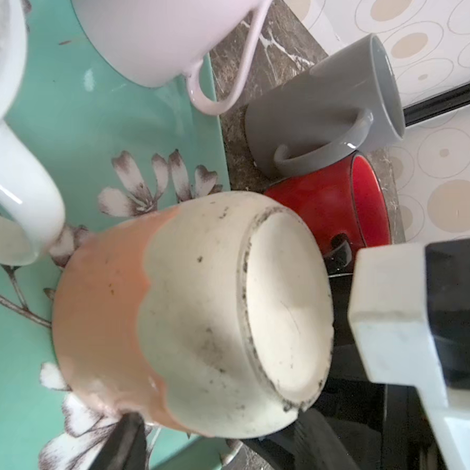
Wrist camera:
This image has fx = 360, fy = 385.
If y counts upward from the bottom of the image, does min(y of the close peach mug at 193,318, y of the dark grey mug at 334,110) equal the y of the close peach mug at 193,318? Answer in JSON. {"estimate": "yes"}
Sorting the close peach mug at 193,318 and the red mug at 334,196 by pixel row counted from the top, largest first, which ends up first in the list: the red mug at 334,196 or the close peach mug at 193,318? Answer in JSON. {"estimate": "the close peach mug"}
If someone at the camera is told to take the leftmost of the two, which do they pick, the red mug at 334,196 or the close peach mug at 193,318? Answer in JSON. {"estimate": "the close peach mug"}
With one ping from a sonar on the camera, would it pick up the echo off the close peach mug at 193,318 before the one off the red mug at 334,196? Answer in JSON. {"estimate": "yes"}
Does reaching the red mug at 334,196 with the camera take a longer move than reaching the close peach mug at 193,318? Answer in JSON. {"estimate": "yes"}
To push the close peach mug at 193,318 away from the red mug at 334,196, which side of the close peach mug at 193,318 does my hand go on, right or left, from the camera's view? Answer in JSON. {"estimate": "right"}
